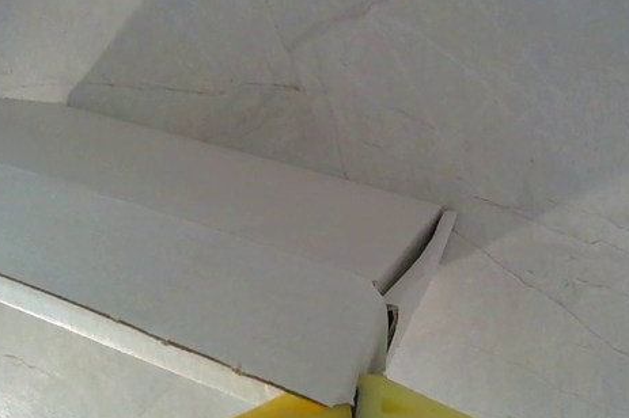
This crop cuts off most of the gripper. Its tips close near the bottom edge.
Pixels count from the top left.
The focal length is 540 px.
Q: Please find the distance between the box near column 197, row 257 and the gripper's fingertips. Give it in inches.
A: 1.7
